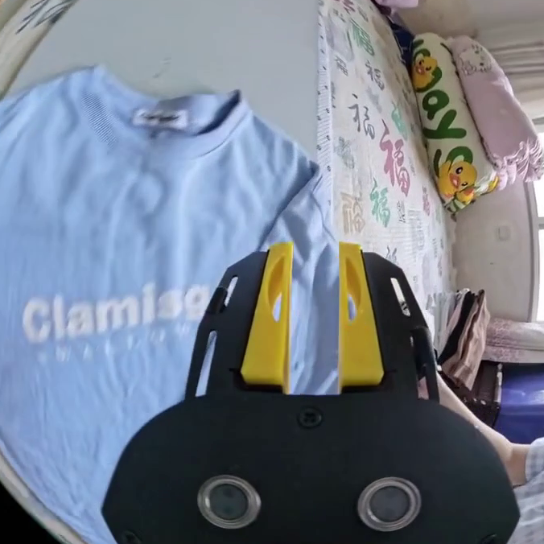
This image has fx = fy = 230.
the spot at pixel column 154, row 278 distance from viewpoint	19.5 cm
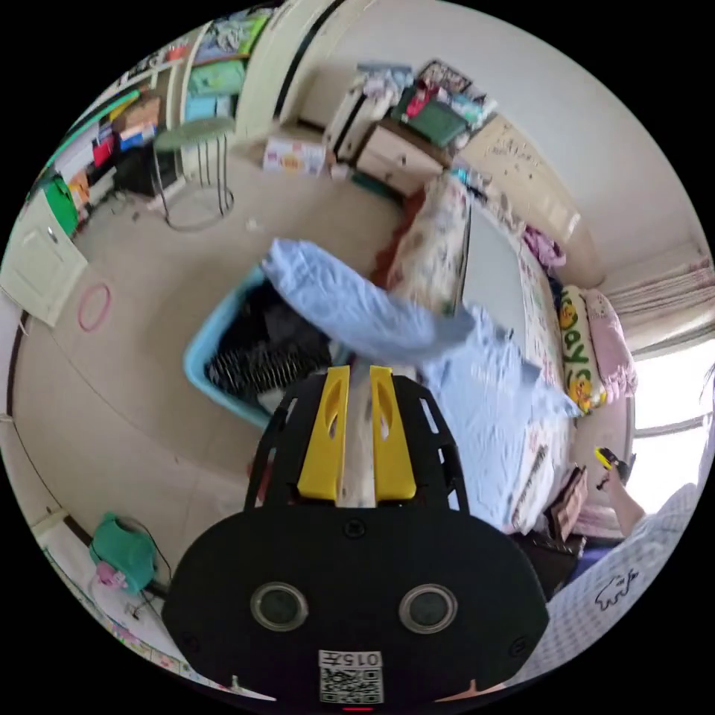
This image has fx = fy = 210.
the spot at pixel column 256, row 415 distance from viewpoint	56.5 cm
